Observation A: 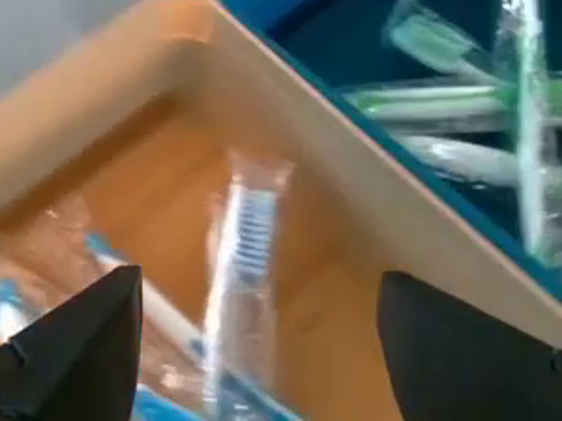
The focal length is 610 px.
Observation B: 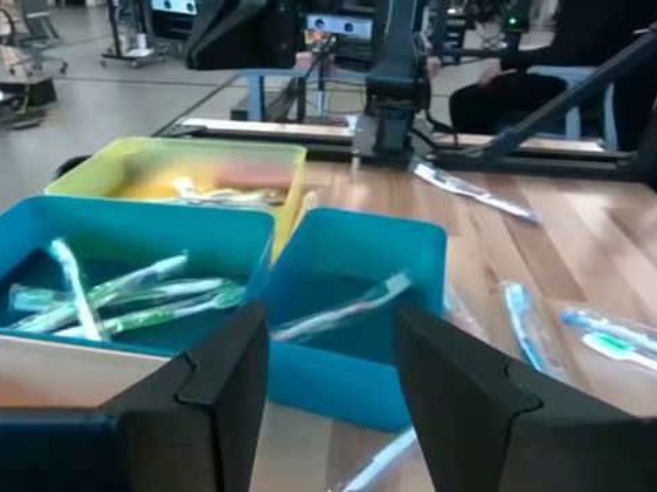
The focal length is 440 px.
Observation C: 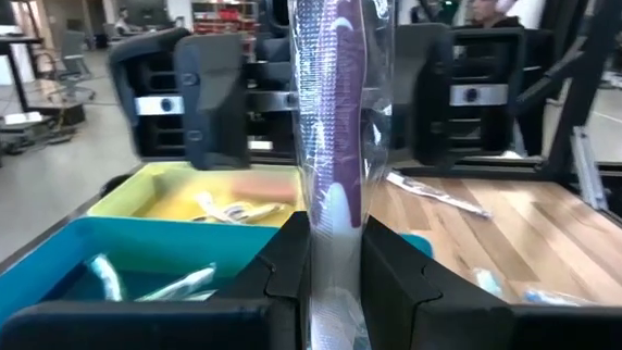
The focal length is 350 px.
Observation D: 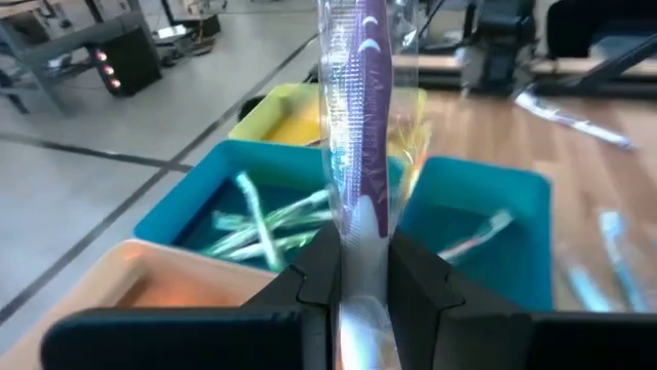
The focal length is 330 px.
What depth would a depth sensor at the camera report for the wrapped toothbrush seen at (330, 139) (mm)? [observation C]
87
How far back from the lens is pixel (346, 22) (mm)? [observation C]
83
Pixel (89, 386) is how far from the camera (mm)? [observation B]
262
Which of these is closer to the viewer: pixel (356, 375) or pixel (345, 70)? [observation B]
pixel (356, 375)
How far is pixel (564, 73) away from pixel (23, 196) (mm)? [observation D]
2770
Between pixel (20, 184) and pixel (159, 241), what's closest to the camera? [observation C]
pixel (159, 241)
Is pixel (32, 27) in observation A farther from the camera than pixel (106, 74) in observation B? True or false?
False
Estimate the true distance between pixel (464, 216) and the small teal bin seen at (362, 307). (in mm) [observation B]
252
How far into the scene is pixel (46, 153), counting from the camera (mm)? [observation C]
3225
